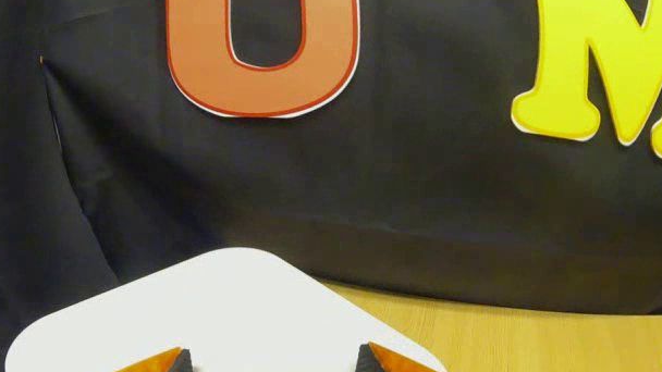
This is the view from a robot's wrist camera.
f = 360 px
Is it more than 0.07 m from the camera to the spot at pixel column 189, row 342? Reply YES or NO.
YES
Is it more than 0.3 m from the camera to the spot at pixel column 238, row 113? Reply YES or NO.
YES
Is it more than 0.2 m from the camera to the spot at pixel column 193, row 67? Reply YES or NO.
YES
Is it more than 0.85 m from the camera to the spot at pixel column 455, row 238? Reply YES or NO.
NO
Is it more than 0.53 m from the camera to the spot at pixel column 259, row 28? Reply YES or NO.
NO
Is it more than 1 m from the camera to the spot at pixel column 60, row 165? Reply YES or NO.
NO
